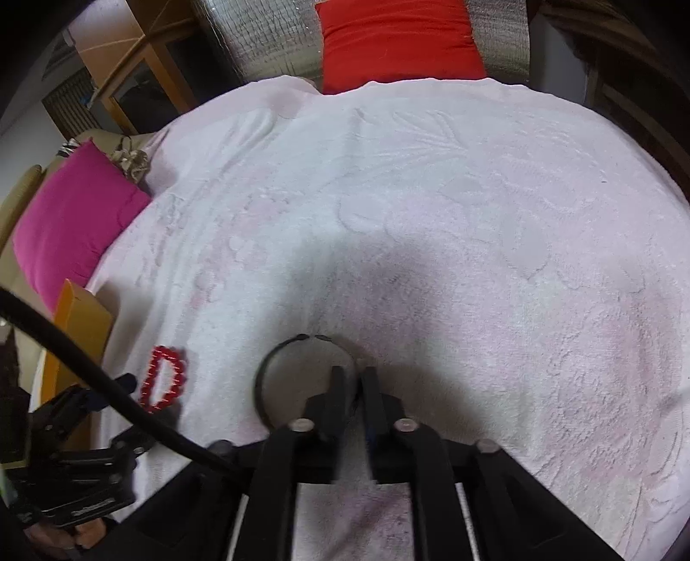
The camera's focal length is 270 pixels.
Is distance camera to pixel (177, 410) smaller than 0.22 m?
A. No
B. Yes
B.
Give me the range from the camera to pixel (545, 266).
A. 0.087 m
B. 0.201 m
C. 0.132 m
C.
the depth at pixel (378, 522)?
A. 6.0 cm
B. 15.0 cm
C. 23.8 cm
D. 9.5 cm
D.
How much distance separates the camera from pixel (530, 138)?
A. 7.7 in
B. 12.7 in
A.
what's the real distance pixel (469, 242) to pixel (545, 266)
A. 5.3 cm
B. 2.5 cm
A.
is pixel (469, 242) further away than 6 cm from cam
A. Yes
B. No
A.
